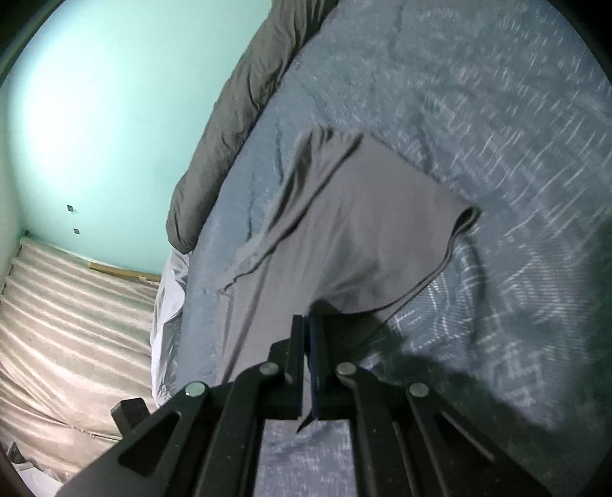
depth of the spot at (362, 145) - 0.177 m.
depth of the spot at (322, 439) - 0.125 m.
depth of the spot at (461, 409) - 0.070 m.
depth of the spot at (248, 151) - 0.660 m.
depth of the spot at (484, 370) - 0.067 m.
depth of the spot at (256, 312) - 0.266 m.
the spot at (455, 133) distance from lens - 0.103 m.
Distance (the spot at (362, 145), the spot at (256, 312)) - 0.209 m.
